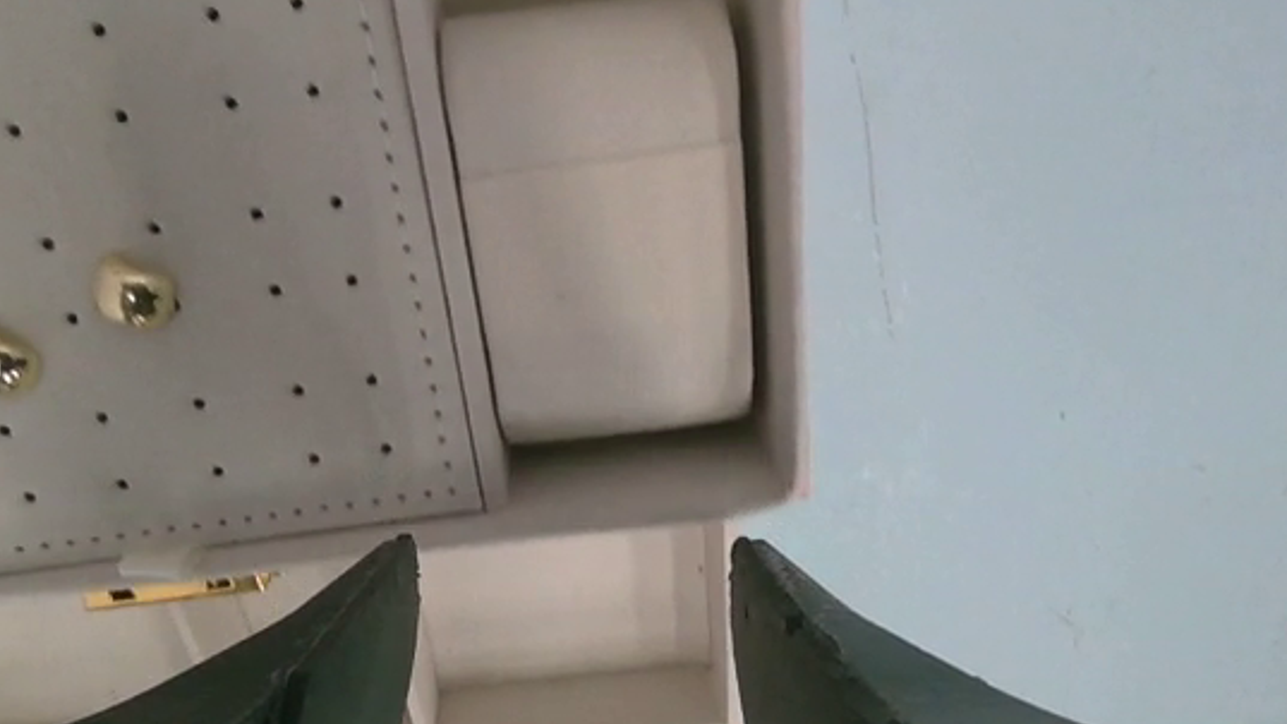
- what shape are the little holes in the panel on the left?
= round
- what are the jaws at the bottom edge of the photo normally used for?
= gripping and picking things up
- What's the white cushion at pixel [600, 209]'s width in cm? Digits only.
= 4.2
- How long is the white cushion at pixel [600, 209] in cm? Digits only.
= 6.8
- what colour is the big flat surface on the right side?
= light blue
